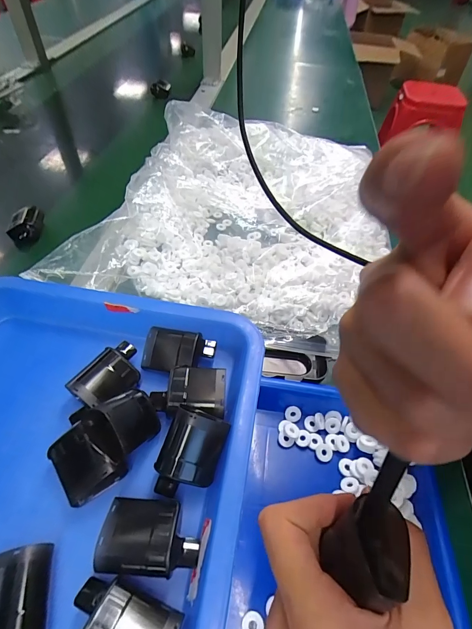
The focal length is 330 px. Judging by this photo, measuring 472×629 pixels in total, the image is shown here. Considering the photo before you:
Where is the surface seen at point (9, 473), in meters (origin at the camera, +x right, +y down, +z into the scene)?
(-0.151, 0.106, 0.222)

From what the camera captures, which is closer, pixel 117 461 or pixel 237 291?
pixel 117 461

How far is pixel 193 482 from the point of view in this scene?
206mm

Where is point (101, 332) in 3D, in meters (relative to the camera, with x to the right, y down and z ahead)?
(-0.117, 0.016, 0.292)

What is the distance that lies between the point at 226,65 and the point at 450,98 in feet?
4.812

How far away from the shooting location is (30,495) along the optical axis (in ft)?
0.705

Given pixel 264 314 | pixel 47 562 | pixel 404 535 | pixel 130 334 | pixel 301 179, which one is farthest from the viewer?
pixel 301 179

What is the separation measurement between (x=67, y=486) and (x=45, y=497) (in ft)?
0.088

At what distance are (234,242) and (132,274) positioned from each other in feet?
0.415

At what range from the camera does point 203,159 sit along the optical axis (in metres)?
0.508

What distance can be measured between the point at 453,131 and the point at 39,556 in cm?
241.6

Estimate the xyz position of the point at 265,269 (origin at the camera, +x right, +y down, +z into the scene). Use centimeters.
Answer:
(3.5, -5.3, 39.1)

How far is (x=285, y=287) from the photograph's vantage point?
357 mm

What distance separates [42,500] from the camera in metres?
0.213

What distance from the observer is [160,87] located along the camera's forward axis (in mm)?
765

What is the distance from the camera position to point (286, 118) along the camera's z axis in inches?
30.48

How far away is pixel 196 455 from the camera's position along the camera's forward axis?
0.684ft

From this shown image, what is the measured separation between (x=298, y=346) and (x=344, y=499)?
148 mm

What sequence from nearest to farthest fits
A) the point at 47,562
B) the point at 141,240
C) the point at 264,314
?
the point at 47,562
the point at 264,314
the point at 141,240

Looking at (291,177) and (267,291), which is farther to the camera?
(291,177)

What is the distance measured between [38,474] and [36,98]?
2.860ft

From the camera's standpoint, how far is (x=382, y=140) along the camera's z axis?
1.750 m
